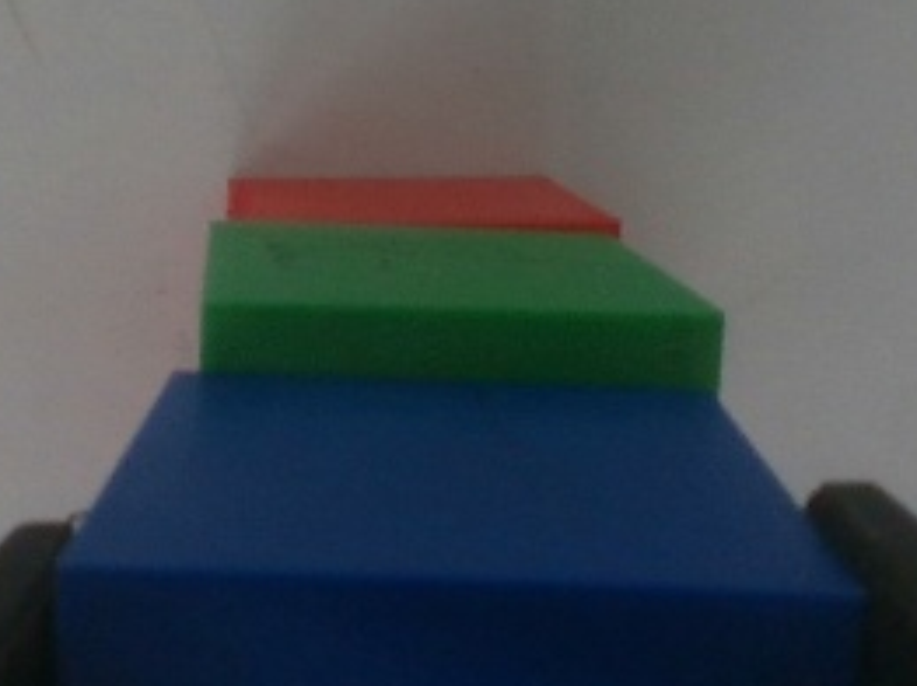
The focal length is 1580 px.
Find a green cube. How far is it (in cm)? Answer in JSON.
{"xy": [344, 302], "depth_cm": 16.7}
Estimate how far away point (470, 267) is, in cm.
18.8
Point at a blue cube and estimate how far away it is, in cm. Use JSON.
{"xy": [460, 607], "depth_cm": 10.6}
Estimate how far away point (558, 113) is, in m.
0.25
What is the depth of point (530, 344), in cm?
16.4
